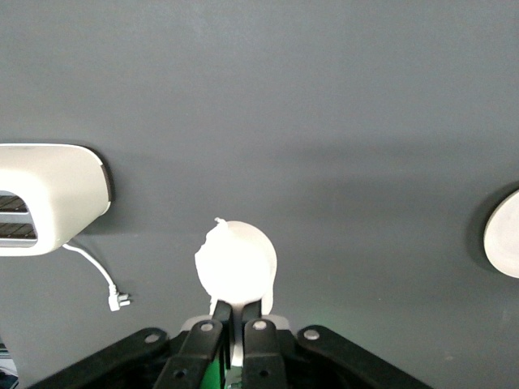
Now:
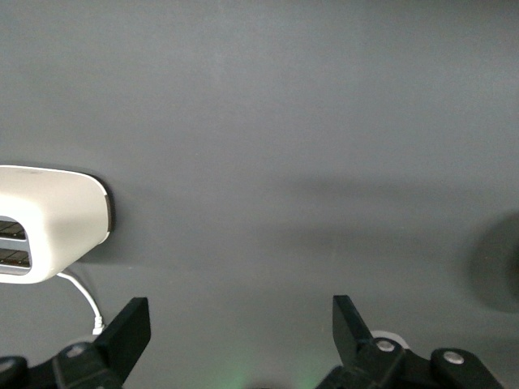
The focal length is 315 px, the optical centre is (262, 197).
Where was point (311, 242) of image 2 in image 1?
[311, 196]
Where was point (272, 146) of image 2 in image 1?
[264, 100]
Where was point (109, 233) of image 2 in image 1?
[110, 203]
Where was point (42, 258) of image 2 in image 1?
[47, 230]
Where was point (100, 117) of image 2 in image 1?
[85, 86]
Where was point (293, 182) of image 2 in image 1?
[287, 137]
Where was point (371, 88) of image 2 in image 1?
[361, 30]
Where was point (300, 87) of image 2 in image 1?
[287, 35]
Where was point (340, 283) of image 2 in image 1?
[342, 233]
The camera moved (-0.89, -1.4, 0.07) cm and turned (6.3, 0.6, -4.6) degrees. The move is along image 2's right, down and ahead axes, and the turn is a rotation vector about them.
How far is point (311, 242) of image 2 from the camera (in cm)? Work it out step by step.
In image 1: (311, 196)
Lens distortion: small
Corrected for the turn = (311, 196) rotated by (-6.3, -0.6, 4.6) degrees = (306, 235)
Disparity in y = 235 - 242 = -7 px, too small to triangulate
Depth by eye ≈ 55.7 cm
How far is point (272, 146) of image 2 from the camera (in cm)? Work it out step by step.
In image 1: (264, 100)
Lens distortion: small
Corrected for the turn = (264, 100) rotated by (-6.3, -0.6, 4.6) degrees = (267, 137)
Disparity in y = 137 - 146 = -9 px, too small to triangulate
Depth by eye ≈ 51.2 cm
